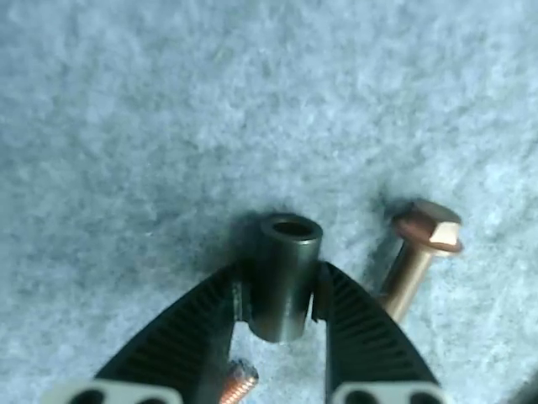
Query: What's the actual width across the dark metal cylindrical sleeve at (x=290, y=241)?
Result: 0.7 inches
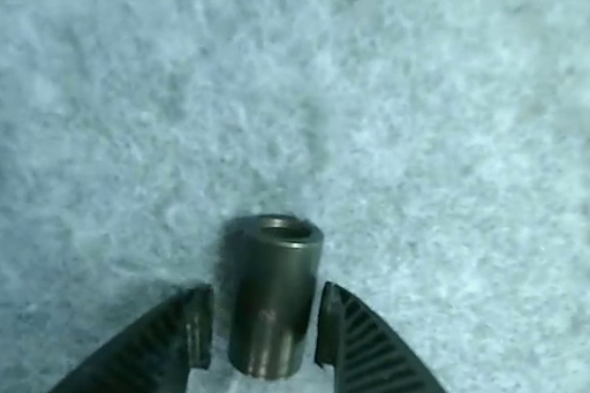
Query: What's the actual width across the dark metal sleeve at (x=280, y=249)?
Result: 0.7 inches
